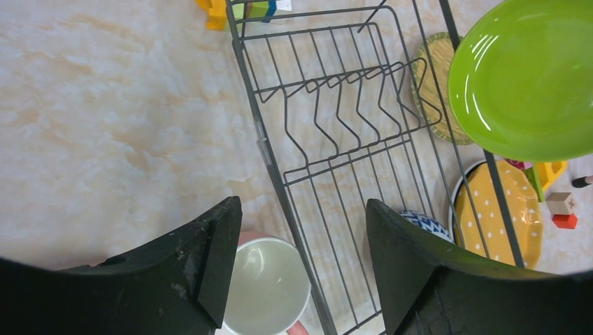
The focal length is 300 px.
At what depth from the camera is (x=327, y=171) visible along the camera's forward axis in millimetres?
381

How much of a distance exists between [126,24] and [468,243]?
1.698ft

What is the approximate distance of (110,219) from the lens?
29.3 centimetres

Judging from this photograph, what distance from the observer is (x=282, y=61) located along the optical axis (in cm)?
37.9

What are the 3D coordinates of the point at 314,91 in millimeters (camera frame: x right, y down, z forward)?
(17, -99, 392)

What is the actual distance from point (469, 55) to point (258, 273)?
29.7 centimetres

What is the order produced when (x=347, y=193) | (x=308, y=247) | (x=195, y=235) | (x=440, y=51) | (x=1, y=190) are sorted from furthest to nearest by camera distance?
(x=440, y=51)
(x=347, y=193)
(x=308, y=247)
(x=1, y=190)
(x=195, y=235)

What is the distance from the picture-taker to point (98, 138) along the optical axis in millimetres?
295

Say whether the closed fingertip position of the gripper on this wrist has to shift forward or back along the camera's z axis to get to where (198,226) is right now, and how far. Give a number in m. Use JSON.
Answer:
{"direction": "back", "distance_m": 0.048}

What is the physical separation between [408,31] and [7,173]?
52.2cm

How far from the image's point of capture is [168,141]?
12.61 inches

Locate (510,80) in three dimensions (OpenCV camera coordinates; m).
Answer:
(0.198, -0.083, 0.284)

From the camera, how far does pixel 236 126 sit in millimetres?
349

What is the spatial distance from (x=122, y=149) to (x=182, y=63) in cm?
11.4

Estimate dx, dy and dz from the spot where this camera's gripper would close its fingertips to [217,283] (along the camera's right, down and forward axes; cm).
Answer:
(-3.1, 2.3, -4.0)

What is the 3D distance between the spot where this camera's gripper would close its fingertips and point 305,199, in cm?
22.7

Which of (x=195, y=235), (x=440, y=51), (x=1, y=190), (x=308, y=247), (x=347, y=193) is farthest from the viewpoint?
(x=440, y=51)

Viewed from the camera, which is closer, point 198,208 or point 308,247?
point 198,208

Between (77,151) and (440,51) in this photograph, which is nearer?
(77,151)

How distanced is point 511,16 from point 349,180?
9.36 inches

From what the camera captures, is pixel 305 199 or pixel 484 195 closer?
pixel 305 199

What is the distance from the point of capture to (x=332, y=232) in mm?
385

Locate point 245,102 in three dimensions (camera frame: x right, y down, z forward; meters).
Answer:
(-0.067, -0.076, 0.356)

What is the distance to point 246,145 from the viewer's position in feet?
1.16

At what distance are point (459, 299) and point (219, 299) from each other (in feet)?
0.27

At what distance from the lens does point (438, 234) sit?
360 millimetres

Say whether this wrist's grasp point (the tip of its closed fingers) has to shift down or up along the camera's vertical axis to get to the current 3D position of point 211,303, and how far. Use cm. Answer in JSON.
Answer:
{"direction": "down", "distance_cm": 2.7}
